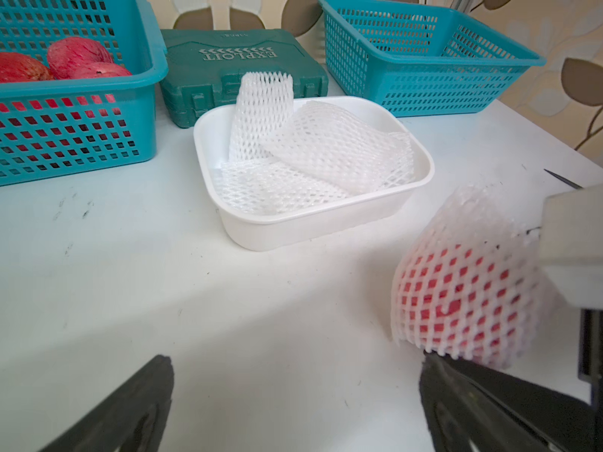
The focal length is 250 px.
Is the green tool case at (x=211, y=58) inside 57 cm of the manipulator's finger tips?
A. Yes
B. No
A.
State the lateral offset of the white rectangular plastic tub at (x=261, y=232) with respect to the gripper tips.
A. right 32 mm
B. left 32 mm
B.
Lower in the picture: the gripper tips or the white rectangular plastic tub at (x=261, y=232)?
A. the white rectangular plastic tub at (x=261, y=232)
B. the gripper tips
B.
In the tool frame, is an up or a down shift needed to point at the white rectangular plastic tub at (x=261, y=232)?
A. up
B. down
B.
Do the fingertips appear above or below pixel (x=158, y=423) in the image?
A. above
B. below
A.
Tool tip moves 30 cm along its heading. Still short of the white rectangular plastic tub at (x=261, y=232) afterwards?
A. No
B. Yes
A.
